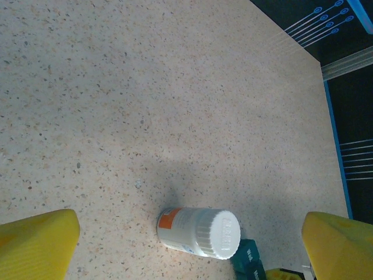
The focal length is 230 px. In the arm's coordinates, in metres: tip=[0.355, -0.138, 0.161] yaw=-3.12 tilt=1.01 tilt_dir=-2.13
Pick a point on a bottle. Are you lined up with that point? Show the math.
Bottle: pixel (198, 232)
Spot straight below the gripper: (80, 216)
Offset right in the image ≈ 0.081 m
Offset up in the image ≈ -0.012 m
Image right, in the arm's axes = (cos(yaw), sin(yaw)) = (cos(-3.12), sin(-3.12)) = (-1.000, -0.022)
Image up, in the arm's axes = (-sin(yaw), cos(yaw)) = (0.022, -1.000)
Move = offset right * image right + offset up * image up = 0.081 * (-1.000, -0.022) + (-0.012) * (0.022, -1.000) = (-0.081, 0.010) m
Goal = tip + move = (0.355, -0.138) + (-0.081, 0.010) = (0.274, -0.128) m
Distance to move = sqrt((-0.081)^2 + 0.010^2) = 0.082 m
Lined up (within 0.02 m)? 0.082 >= 0.02, so no
